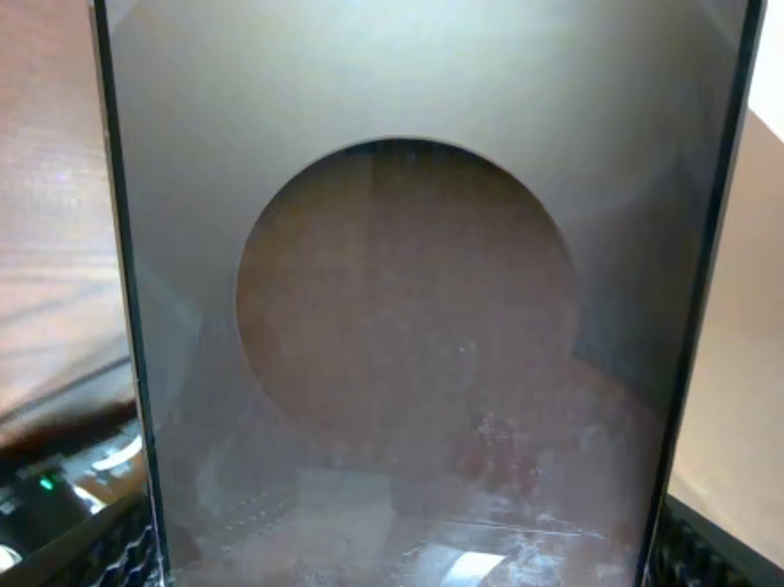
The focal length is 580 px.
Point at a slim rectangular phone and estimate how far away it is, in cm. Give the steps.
Pixel: (423, 171)
Endpoints: (130, 319), (699, 319)
Apparent span = 699 - 130 = 569 px
Real span ≈ 7.6 cm
Depth = focal length × real span / apparent span = 580 × 7.6 / 569 = 7.7 cm
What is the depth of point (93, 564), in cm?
7.9
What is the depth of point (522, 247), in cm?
7.4
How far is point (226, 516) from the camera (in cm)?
8.5
